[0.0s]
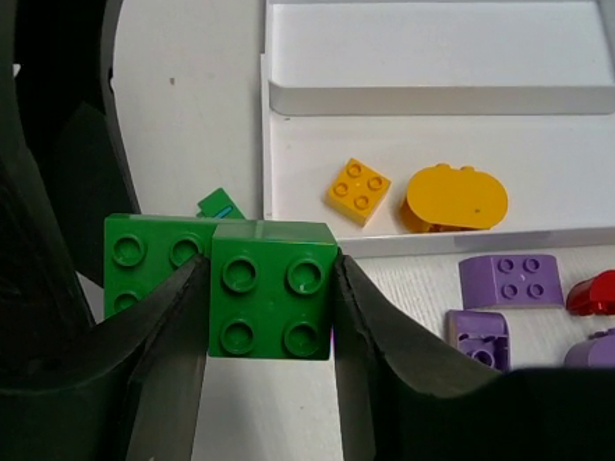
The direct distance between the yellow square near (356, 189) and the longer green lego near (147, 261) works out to 8.8 inches.
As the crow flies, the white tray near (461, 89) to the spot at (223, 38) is 7.3 inches.
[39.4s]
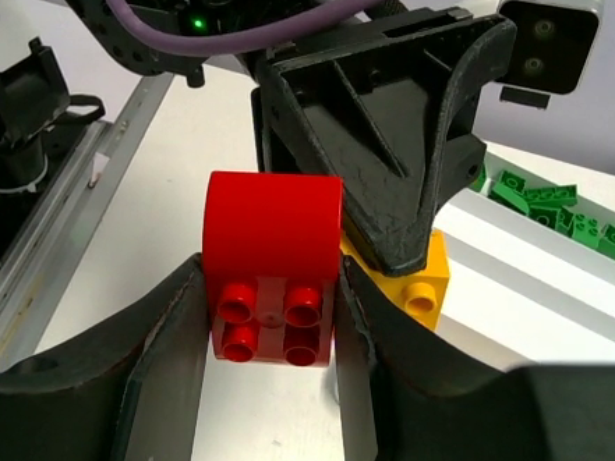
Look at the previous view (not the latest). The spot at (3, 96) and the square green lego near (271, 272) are 2.8 inches apart.
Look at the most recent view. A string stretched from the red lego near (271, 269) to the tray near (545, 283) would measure 20.1 inches.
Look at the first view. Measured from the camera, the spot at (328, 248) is 5.4 inches away.
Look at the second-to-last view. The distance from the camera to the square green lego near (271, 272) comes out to 5.4 inches.
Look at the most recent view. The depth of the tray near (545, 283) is 22.3 inches.
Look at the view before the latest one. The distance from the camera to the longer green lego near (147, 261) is 5.9 inches.
